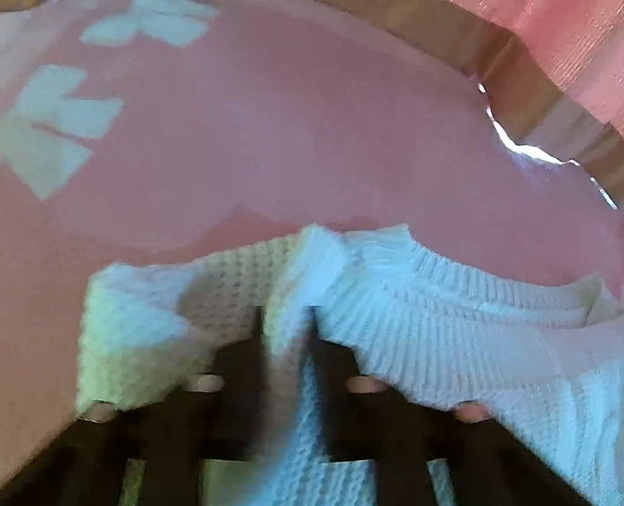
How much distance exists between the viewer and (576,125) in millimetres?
259

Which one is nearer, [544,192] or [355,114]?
[355,114]

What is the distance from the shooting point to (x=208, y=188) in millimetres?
161

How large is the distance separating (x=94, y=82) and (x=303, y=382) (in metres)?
0.20

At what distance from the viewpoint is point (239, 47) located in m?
0.22

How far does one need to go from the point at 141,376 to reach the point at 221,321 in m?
0.04

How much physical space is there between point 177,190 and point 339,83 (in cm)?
14.8

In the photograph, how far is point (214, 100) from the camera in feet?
0.62

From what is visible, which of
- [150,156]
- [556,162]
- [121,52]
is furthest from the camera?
[556,162]

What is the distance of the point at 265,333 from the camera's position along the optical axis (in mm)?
113

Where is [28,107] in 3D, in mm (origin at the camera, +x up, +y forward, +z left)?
(82, 142, 165)

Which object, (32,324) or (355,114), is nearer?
(32,324)

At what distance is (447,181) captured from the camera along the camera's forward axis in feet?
0.74

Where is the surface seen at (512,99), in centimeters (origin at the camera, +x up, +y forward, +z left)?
(13.9, 27.0, -19.3)

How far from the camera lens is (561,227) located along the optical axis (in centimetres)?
26.2

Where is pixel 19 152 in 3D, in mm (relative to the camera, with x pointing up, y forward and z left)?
(50, 131, 152)

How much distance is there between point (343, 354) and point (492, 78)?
327mm

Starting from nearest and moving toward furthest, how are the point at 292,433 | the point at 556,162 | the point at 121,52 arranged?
the point at 292,433 < the point at 121,52 < the point at 556,162

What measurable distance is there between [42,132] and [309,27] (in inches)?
8.77

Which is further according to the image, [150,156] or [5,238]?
[150,156]

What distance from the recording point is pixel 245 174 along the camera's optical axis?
0.17 metres

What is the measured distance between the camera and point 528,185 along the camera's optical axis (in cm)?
26.8

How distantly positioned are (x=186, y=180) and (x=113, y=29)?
158 millimetres
